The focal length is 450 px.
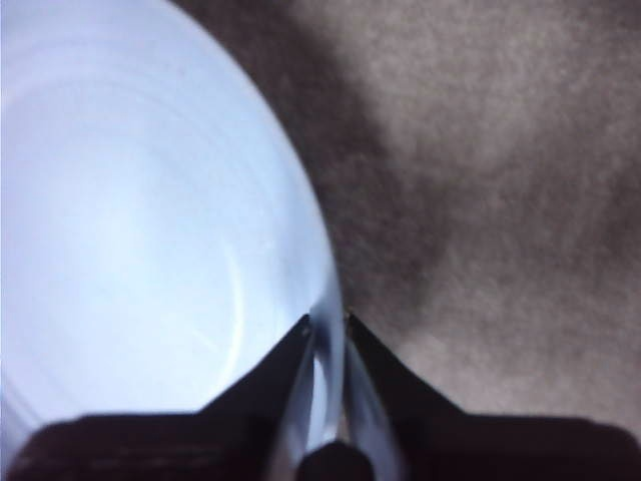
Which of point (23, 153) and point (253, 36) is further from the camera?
point (23, 153)

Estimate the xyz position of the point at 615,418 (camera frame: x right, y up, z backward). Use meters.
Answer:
(0.077, -0.048, -0.122)

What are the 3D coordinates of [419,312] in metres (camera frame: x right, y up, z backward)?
(0.027, -0.022, -0.133)

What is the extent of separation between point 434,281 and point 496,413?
43 mm

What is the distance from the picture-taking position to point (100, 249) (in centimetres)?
16.1

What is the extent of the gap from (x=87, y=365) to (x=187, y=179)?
8.6cm

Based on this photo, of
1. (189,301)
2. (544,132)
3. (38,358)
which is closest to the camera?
(544,132)

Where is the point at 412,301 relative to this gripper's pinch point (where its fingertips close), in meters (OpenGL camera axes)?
(0.024, 0.011, -0.010)

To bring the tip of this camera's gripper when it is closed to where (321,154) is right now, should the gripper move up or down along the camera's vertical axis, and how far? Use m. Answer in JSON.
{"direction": "up", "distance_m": 0.055}

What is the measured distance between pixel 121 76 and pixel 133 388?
0.110m

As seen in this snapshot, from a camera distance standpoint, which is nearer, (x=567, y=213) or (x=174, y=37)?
(x=567, y=213)

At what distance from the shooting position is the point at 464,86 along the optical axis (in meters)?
0.118

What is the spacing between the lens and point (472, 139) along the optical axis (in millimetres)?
120

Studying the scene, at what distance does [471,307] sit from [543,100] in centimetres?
5.7

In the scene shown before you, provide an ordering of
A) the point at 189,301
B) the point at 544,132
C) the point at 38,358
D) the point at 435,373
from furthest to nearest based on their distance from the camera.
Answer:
1. the point at 38,358
2. the point at 189,301
3. the point at 435,373
4. the point at 544,132

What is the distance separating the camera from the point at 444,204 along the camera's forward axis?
12.5 centimetres

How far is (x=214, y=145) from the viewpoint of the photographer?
14.1 cm

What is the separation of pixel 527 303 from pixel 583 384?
0.087ft

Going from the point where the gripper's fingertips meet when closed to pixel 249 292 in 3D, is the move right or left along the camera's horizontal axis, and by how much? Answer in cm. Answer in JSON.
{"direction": "left", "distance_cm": 2.7}

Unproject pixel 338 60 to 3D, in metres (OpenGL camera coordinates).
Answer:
(0.003, 0.050, -0.127)

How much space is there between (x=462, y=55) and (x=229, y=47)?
0.222ft

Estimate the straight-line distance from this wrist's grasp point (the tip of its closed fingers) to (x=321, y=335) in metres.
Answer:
0.007

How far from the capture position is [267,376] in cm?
9.3

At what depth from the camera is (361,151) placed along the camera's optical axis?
130mm

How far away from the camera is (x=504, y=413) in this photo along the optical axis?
0.131 meters

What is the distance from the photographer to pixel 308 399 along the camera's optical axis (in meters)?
0.114
